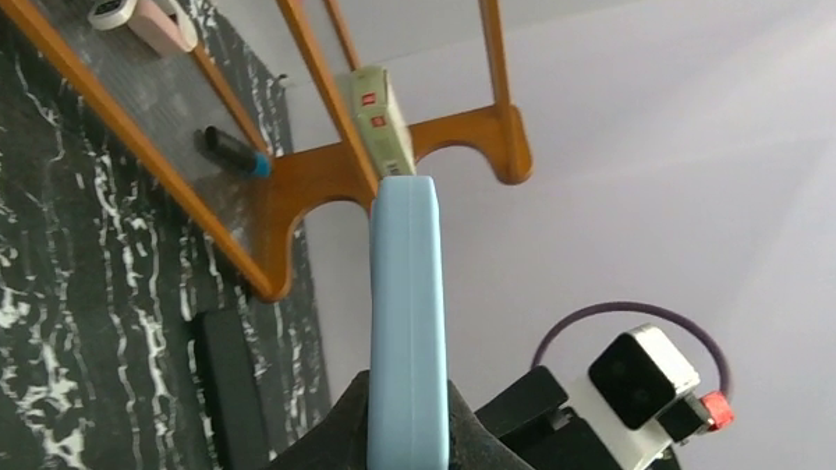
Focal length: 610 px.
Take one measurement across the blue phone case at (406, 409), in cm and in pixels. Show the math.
Actual size ~ 1.2 cm
Endpoints: (368, 409), (447, 409)
Size in the image = 447 - 368 = 79 px
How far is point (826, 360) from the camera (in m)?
0.76
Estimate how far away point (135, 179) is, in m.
0.46
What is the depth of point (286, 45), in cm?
82.4
